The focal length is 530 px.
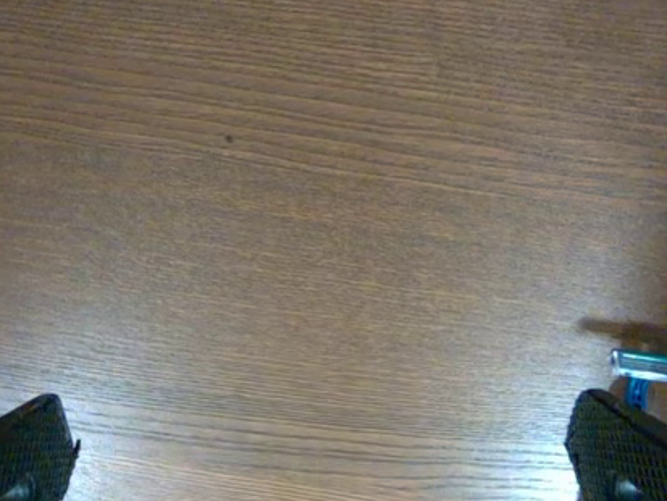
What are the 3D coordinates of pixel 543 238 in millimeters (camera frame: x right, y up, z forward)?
(104, 6, 260)

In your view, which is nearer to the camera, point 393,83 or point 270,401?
point 393,83

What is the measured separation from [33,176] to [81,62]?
6.6 centimetres

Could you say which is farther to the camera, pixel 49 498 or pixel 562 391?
pixel 562 391

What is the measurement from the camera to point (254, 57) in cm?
25.1

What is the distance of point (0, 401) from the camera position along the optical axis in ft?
0.992

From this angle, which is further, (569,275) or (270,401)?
(270,401)

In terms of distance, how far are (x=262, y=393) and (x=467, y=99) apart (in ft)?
0.612

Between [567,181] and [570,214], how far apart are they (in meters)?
0.016

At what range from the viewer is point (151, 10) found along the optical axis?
0.250m

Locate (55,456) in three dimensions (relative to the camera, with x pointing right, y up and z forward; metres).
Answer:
(-0.048, -0.036, 0.090)

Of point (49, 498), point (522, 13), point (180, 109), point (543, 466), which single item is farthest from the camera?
point (543, 466)

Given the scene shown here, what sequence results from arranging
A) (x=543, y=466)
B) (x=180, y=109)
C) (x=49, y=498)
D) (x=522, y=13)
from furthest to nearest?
(x=543, y=466) > (x=180, y=109) > (x=522, y=13) > (x=49, y=498)

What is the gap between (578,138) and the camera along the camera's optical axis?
24.9 centimetres

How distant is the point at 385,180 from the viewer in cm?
25.9

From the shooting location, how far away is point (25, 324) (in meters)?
0.290

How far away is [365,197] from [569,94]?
10.7cm

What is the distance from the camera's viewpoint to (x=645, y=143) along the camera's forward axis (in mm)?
247

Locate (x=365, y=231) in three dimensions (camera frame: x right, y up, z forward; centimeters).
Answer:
(1.6, 1.0, 26.6)

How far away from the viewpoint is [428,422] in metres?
0.286

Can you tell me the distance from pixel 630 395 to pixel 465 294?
97mm

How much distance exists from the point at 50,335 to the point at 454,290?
222 millimetres

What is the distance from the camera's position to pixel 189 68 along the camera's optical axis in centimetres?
25.5
